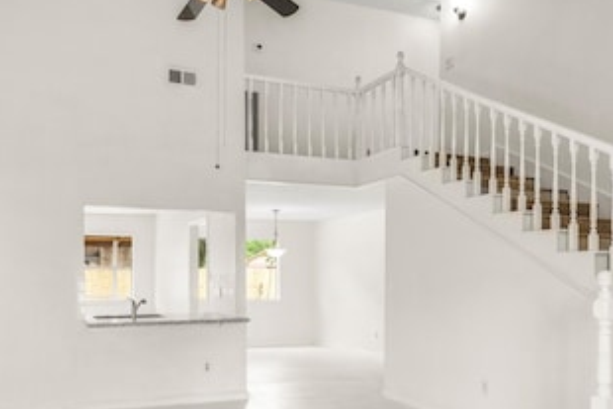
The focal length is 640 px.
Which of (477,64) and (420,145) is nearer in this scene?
(420,145)

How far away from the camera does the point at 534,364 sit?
17.2ft

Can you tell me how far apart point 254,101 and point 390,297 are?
3.14 metres

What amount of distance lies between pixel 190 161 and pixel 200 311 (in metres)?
1.80

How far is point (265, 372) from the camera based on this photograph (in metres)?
8.56

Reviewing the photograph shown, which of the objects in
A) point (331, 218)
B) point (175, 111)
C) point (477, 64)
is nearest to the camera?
point (175, 111)

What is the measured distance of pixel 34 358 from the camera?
18.5 feet

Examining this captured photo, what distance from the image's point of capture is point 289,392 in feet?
23.5

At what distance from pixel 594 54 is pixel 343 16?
3.73m

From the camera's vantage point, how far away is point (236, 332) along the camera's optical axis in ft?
22.1

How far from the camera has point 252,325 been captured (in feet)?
38.4

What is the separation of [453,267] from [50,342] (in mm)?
3838

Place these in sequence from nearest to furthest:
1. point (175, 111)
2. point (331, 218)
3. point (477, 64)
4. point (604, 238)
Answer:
1. point (604, 238)
2. point (175, 111)
3. point (477, 64)
4. point (331, 218)

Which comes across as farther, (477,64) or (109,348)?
(477,64)

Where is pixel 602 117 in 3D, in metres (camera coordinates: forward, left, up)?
(6.46, -2.72, 0.78)

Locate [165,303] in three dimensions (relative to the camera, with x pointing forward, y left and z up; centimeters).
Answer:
(846, 192, -134)

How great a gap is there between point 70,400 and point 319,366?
422cm

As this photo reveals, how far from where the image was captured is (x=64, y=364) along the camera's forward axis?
19.0 ft

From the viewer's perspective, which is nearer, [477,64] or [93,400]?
[93,400]

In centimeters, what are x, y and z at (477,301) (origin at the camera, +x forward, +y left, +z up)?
(583, -149, -87)

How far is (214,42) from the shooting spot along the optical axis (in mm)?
6860

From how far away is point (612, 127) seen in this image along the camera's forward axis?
6348mm

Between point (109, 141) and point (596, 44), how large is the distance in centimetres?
474
